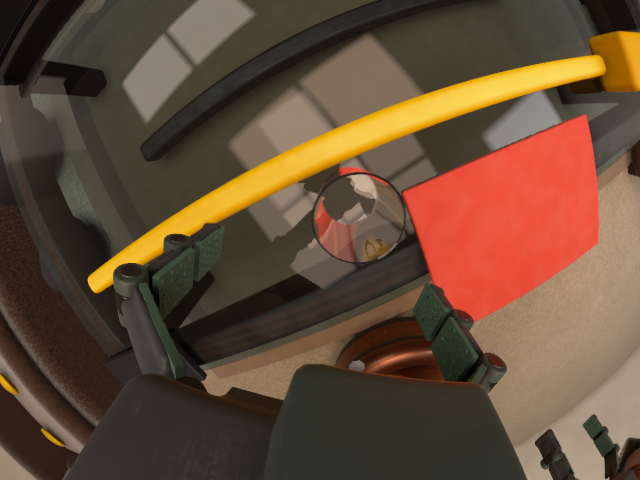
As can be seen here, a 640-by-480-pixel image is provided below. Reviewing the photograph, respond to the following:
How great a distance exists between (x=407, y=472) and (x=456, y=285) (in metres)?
0.36

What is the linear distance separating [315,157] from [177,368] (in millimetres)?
239

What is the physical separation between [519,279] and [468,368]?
0.33 meters

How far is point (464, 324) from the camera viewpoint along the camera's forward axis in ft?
0.43

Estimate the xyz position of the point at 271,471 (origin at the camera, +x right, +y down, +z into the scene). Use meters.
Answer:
(-0.005, 0.026, 0.022)

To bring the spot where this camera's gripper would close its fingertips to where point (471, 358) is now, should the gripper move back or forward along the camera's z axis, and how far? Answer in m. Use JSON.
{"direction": "back", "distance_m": 0.068}

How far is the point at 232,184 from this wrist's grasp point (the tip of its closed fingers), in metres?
0.17

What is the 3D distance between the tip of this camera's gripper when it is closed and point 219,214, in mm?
174

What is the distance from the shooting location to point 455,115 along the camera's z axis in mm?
246

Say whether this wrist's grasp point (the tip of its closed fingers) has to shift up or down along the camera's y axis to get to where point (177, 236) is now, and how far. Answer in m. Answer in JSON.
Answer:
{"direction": "up", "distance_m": 0.023}

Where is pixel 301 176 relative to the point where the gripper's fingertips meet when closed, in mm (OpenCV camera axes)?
(-22, -88, 104)

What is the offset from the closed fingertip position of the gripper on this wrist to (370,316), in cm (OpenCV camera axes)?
(17.2, 24.4, 71.4)

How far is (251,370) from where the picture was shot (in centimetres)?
102.7

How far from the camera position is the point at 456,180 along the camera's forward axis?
0.28 m

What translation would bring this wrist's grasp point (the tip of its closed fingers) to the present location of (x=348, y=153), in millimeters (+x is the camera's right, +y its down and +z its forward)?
(27, -110, 93)

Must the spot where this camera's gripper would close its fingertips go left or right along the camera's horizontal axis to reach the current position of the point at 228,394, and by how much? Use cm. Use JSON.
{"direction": "left", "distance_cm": 2.2}

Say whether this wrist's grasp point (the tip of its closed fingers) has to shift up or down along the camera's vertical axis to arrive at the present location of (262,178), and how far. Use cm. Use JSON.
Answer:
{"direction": "up", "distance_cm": 8.6}

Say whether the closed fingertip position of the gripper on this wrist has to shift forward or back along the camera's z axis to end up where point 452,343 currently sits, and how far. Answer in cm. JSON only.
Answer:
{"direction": "back", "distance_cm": 4.9}

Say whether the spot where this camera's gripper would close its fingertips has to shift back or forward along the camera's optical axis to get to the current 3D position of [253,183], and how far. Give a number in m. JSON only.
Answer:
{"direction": "forward", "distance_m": 0.104}

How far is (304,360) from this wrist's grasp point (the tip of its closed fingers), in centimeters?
94.3
